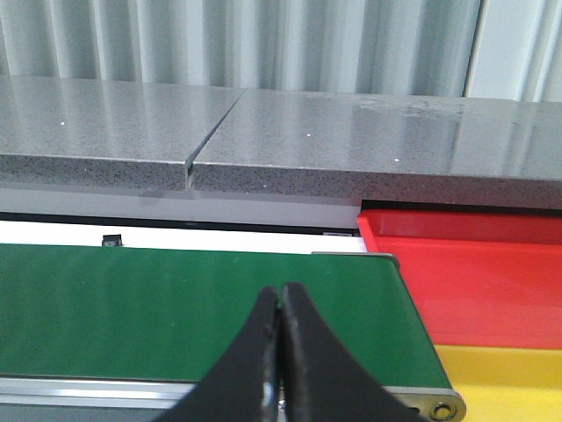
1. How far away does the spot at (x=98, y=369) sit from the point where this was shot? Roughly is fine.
Roughly 10 in.
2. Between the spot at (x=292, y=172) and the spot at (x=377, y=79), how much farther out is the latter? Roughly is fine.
Something like 20 in.
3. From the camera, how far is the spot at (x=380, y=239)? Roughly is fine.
Depth: 22 in.
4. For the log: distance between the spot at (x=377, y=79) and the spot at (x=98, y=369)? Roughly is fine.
I get 37 in.
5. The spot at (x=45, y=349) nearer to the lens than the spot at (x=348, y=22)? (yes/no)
Yes.
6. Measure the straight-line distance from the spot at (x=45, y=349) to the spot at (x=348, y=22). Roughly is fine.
It's about 36 in.
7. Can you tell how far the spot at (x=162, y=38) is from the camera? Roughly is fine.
I'd say 40 in.
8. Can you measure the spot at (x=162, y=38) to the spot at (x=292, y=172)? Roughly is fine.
Estimated: 26 in.
